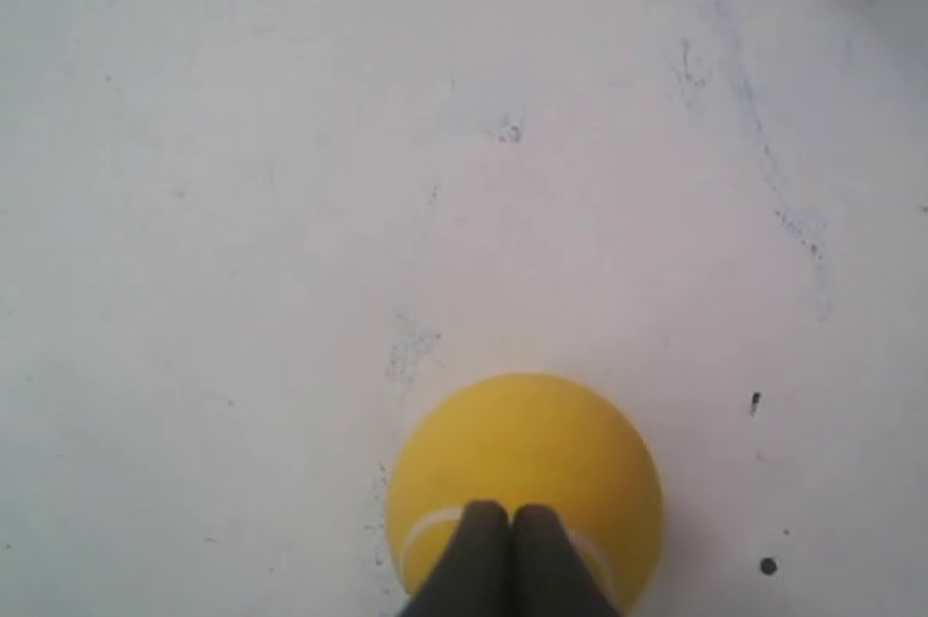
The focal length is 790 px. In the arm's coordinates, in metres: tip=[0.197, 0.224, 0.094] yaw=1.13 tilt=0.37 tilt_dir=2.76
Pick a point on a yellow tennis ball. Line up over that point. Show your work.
Yellow tennis ball: pixel (518, 440)
Where the gripper would land: (509, 484)
Error right in the image: about 0.002 m
Error up in the image: about 0.015 m
Image right, in the arm's axes = (cos(yaw), sin(yaw)) = (cos(1.13), sin(1.13)) = (0.427, 0.904)
Image up, in the arm's axes = (-sin(yaw), cos(yaw)) = (-0.904, 0.427)
Move = error right * image right + error up * image up = 0.002 * (0.427, 0.904) + 0.015 * (-0.904, 0.427) = (-0.013, 0.008) m
Target = tip + move = (0.197, 0.224) + (-0.013, 0.008) = (0.184, 0.232) m
Distance to move = sqrt((-0.013)^2 + 0.008^2) = 0.015 m
Lined up before the move (within 0.02 m)? 0.015 < 0.02, so yes
